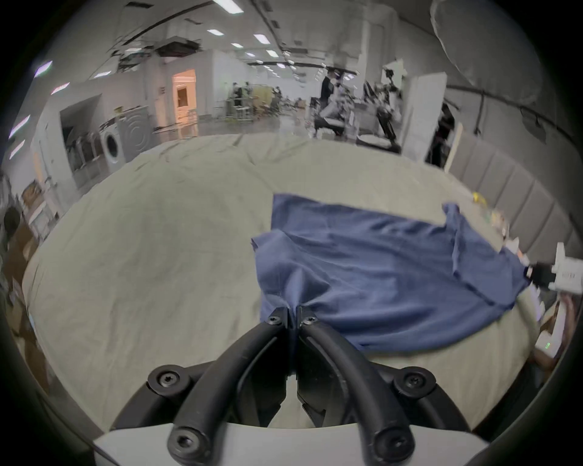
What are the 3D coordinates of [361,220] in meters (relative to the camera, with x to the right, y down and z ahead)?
(0.127, -0.025, 0.297)

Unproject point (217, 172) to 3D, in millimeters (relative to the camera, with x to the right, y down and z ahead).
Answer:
(-195, -163, 411)

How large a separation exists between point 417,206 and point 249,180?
446 millimetres

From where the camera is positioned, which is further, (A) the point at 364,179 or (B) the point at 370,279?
(A) the point at 364,179

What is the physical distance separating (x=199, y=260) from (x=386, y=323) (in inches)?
9.41

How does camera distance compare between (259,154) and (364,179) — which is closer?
(364,179)

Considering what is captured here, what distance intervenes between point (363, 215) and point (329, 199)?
7.9 centimetres

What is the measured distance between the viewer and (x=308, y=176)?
1.389ft

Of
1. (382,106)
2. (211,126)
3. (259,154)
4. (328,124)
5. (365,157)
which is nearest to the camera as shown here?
(259,154)

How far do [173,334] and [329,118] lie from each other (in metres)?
4.22

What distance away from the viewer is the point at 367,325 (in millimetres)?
143

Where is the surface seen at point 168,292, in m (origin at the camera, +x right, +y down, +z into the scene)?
(-0.154, 0.073, 0.173)

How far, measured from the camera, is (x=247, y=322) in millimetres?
164

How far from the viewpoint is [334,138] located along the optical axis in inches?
116.59

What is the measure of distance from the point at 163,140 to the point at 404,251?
4953 mm

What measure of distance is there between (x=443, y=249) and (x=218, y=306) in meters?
0.40

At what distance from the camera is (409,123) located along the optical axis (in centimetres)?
236.7

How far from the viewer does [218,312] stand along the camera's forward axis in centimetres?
16.7

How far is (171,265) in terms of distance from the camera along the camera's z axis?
0.20 meters

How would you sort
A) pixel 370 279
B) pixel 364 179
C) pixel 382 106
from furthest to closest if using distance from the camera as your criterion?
pixel 382 106
pixel 364 179
pixel 370 279

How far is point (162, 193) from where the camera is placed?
1.086 feet

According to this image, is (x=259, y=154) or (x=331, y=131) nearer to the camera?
(x=259, y=154)

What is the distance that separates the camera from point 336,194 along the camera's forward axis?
0.37 m
